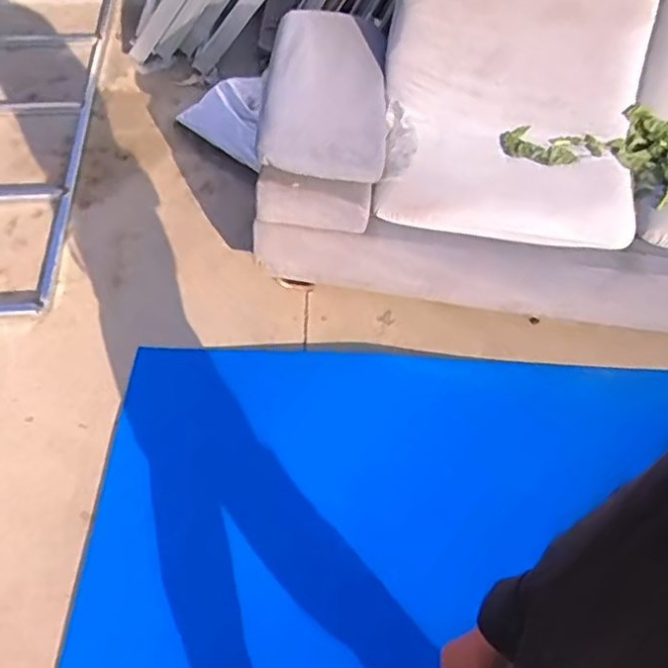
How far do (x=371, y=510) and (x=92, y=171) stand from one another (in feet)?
5.113

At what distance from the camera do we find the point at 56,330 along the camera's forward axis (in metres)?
1.720

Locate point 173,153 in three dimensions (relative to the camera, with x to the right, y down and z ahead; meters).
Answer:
(-0.629, -0.700, 2.344)

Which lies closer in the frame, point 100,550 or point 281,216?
point 100,550

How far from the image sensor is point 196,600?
133.7 cm

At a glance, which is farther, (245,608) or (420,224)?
(420,224)

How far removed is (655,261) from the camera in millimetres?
1566

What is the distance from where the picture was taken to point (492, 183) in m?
1.652

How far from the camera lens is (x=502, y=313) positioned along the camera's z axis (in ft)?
5.836

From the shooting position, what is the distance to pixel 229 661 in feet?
4.157

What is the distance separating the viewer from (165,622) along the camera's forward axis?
51.77 inches

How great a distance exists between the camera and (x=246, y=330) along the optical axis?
1.806 m

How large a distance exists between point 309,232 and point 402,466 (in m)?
0.757

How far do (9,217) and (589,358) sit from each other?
191.3 centimetres

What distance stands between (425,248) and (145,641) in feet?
3.889

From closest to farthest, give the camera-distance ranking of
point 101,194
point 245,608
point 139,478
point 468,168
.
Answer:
point 245,608
point 139,478
point 468,168
point 101,194

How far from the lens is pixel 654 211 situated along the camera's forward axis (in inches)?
60.83

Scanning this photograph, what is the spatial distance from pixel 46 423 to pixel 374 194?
1078 mm

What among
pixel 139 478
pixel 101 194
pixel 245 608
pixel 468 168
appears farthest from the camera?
pixel 101 194

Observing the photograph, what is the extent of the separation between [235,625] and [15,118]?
6.938ft

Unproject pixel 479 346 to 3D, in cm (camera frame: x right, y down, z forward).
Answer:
(43.5, 4.1, 183.4)

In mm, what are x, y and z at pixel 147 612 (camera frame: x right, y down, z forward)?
(-427, 636, 1329)

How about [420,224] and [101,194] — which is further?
[101,194]
